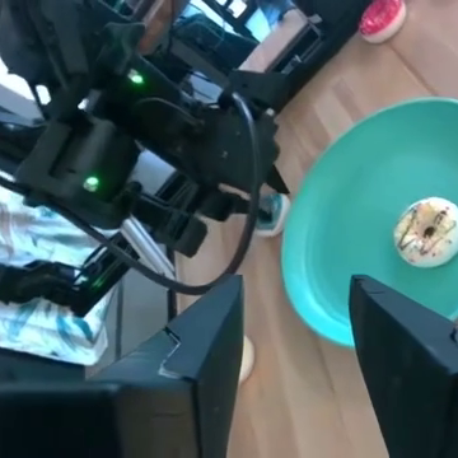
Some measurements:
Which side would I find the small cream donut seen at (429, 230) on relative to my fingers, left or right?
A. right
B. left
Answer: A
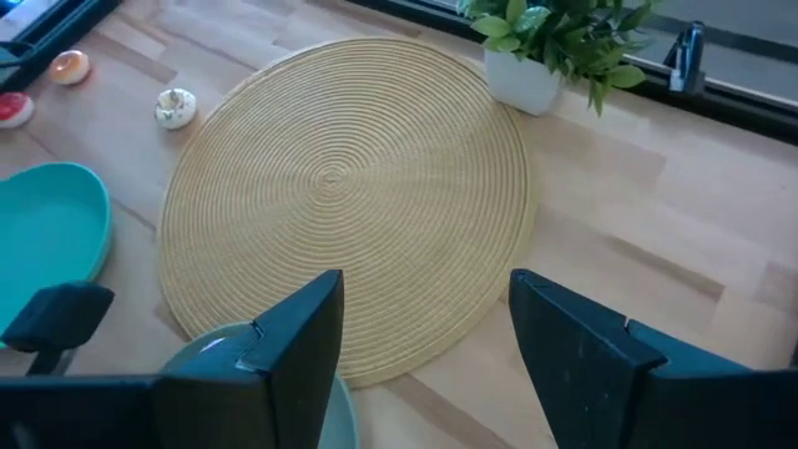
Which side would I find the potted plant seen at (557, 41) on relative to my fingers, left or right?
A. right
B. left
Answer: A
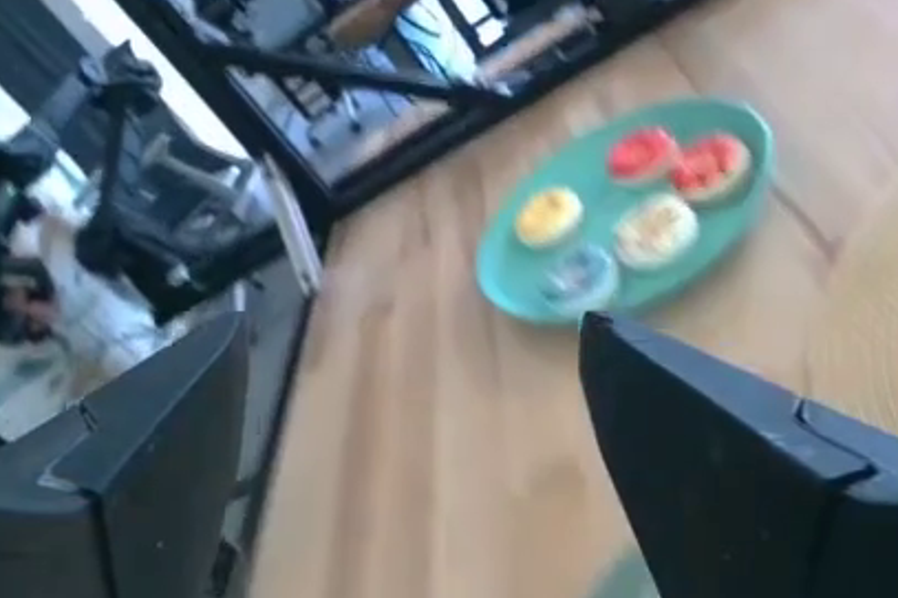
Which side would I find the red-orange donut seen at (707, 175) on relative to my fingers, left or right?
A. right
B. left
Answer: A
